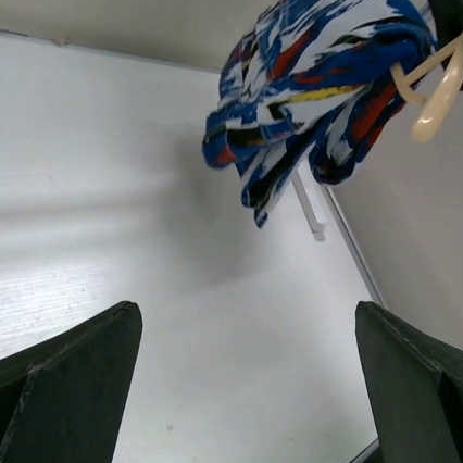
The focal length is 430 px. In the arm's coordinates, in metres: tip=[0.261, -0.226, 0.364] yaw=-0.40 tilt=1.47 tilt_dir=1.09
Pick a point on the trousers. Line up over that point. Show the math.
Trousers: pixel (315, 83)
Spot straight below the gripper: (33, 442)
Offset right in the image ≈ 0.115 m
Offset up in the image ≈ 0.291 m
Image right, in the arm's axes = (cos(yaw), sin(yaw)) = (cos(-0.40), sin(-0.40)) = (0.921, -0.389)
Image up, in the arm's axes = (-sin(yaw), cos(yaw)) = (0.389, 0.921)
Move = offset right × image right + offset up × image up = 0.115 × (0.921, -0.389) + 0.291 × (0.389, 0.921) = (0.219, 0.223) m
Goal = tip + move = (0.261, -0.226) + (0.219, 0.223) = (0.480, -0.003) m
Distance to move = √(0.219² + 0.223²) = 0.313 m
Lined up before the move (within 0.02 m)? 0.313 ≥ 0.02, so no
